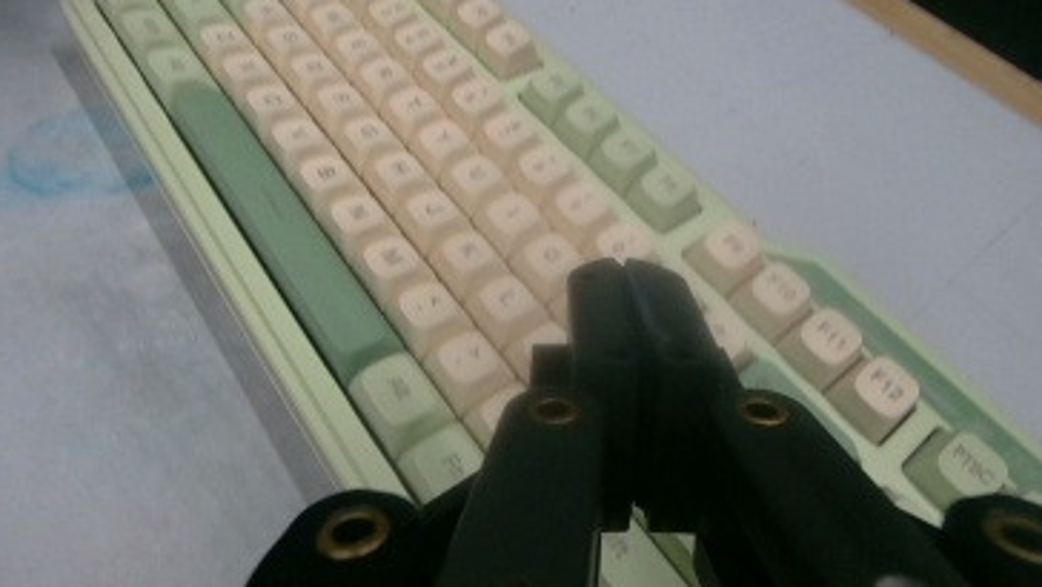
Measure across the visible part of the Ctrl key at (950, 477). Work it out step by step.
Real size ≈ 1.9 cm
Endpoints: (930, 498), (982, 445)
Apparent size = √((982 - 930)² + (498 - 445)²) = 74 px
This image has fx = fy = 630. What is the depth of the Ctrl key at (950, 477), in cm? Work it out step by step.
Depth = focal length × real size / apparent size = 630 × 1.9 / 74 = 16.2 cm
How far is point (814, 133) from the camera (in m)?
0.292
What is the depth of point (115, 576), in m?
0.142
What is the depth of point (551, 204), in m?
0.190
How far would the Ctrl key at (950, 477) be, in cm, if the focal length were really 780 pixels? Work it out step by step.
Depth = focal length × real size / apparent size = 780 × 1.9 / 74 = 20.0 cm
